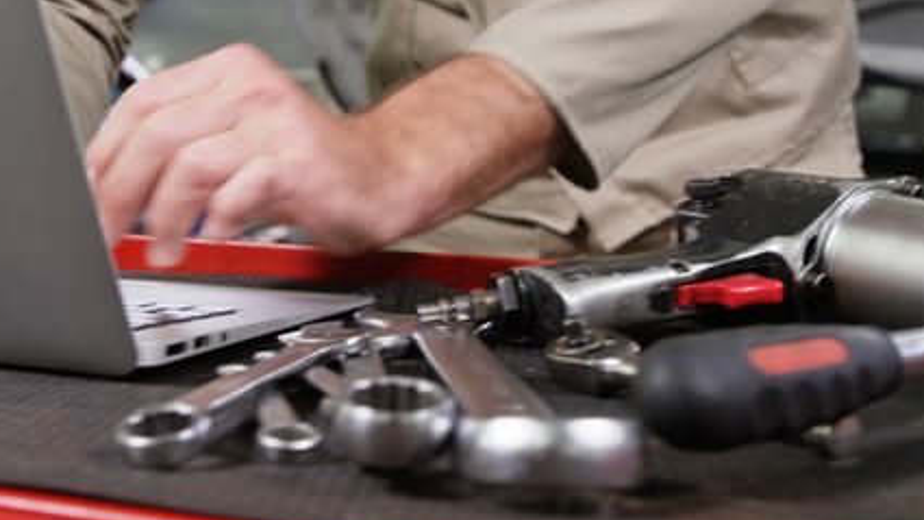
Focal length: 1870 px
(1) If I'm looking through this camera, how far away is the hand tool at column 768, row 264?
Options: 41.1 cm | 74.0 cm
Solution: 74.0 cm
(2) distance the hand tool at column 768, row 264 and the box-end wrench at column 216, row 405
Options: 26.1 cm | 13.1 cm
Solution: 26.1 cm
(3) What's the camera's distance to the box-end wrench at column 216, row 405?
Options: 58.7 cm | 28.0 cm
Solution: 58.7 cm
